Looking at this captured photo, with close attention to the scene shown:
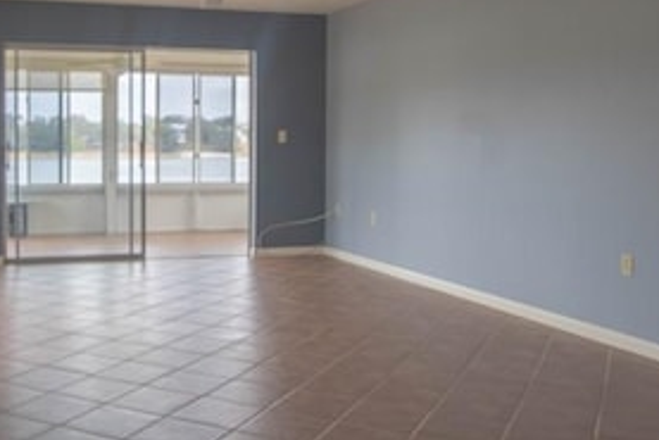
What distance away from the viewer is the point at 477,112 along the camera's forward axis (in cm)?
637

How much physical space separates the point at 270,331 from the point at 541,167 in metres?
1.98

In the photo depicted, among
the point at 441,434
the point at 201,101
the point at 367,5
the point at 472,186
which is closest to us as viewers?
the point at 441,434

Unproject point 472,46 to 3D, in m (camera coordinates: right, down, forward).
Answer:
(1.02, -1.25, 6.40)

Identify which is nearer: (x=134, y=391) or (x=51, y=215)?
(x=134, y=391)

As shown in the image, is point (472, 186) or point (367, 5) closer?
point (472, 186)

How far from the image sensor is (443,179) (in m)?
6.86

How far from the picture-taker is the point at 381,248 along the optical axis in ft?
26.2

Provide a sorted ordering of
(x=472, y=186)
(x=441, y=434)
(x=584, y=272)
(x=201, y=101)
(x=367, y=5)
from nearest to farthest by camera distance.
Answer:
1. (x=441, y=434)
2. (x=584, y=272)
3. (x=472, y=186)
4. (x=367, y=5)
5. (x=201, y=101)

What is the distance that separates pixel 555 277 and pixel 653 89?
1.35 m

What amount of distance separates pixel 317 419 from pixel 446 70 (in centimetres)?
376

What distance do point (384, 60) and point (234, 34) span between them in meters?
1.72

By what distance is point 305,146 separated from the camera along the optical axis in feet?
29.8

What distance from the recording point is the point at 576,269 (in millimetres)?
5351

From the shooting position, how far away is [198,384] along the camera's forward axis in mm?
4196

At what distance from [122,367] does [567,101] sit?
9.79ft

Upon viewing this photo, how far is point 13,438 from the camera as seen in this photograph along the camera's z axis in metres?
3.39

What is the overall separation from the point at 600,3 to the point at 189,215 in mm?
7153

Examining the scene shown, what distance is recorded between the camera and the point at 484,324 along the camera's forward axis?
18.5 feet

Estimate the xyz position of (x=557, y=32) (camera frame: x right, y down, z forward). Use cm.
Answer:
(139, -115, 545)

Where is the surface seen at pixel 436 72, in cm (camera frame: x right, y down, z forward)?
(82, -114, 690)

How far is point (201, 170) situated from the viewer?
1136cm
